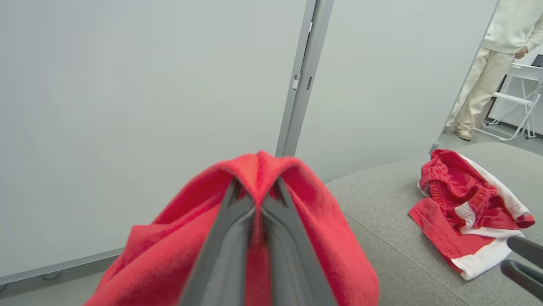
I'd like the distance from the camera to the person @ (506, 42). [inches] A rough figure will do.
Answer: ~89 in
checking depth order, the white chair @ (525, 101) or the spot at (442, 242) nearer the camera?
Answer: the spot at (442, 242)
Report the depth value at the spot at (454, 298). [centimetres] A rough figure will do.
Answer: ~36 cm
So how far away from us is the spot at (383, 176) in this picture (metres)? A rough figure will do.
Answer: ~0.59 m
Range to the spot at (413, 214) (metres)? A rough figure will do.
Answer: ~0.47 m
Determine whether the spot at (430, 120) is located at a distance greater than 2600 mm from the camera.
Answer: no
